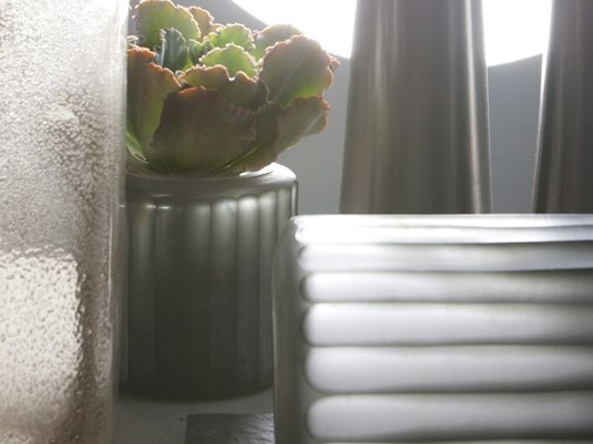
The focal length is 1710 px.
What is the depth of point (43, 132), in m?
0.58
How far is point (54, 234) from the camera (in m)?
0.58
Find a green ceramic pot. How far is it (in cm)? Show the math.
Position in the image: (203, 281)
Opposite edges: (183, 398), (221, 175)
Span in pixels = sqrt((221 - 183)^2 + (398 - 175)^2) = 226 px
Real span ≈ 9.1 cm
Depth = focal length * real span / span in pixels = 1710 * 9.1 / 226 = 68.9 cm
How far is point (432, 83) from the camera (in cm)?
69.0
